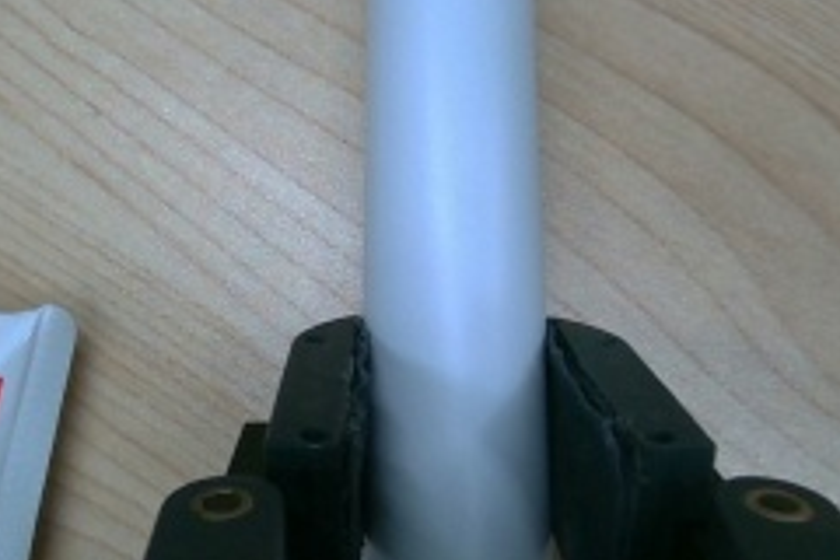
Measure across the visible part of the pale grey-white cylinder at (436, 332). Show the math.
Real size ≈ 2.1 cm
Edges: (372, 332), (544, 332)
Apparent size = 544 − 372 = 172 px
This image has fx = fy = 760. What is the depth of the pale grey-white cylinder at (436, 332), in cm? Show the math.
Distance = focal length × real size ÷ apparent size = 760 × 2.1 ÷ 172 = 9.3 cm
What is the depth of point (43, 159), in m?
0.13
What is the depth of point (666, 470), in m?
0.07
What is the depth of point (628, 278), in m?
0.12
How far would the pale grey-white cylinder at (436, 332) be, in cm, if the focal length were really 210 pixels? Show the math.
Distance = focal length × real size ÷ apparent size = 210 × 2.1 ÷ 172 = 2.6 cm
